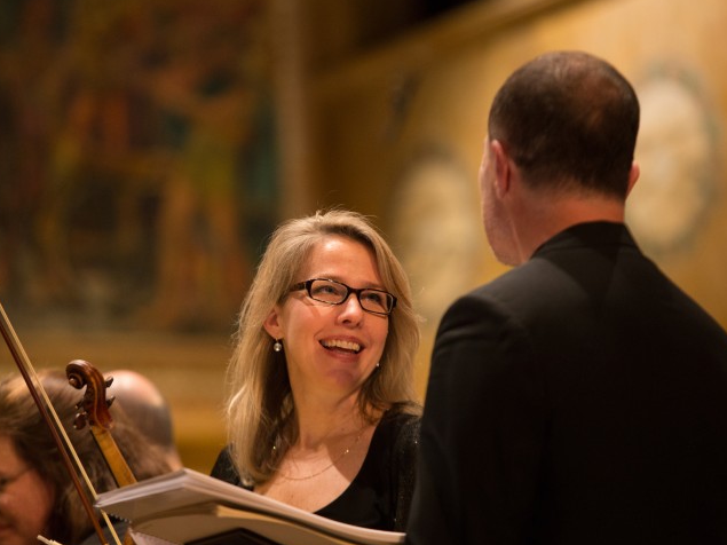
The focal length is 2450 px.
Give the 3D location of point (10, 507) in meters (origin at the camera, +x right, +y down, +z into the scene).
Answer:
(-1.03, 0.69, 7.18)

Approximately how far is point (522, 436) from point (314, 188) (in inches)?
884

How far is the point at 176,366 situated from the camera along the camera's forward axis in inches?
953

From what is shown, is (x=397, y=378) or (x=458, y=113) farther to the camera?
(x=458, y=113)

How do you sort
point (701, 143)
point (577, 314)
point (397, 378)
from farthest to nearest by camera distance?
point (701, 143) > point (397, 378) > point (577, 314)

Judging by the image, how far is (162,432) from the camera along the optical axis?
8.62 metres

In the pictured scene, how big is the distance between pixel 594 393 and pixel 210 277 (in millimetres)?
20918

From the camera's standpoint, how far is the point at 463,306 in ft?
14.3

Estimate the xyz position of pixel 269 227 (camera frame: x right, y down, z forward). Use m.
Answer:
(-0.99, -0.48, 25.95)

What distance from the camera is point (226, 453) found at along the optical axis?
6.69 m

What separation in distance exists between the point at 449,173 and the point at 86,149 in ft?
12.0

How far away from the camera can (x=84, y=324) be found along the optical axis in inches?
919

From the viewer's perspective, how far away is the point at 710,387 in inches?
179

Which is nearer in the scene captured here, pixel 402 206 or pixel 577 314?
pixel 577 314

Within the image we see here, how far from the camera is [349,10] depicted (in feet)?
87.3

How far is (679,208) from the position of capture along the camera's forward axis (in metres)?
17.6

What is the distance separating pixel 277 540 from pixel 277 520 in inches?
7.0

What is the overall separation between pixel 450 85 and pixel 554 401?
18.9 metres

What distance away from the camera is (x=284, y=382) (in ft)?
22.0

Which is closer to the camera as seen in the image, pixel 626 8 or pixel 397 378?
pixel 397 378

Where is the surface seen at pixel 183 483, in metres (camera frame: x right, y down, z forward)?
(-0.32, 0.37, 4.30)

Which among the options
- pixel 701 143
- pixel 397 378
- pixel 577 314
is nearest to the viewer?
pixel 577 314

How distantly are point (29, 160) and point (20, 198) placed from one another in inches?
15.3
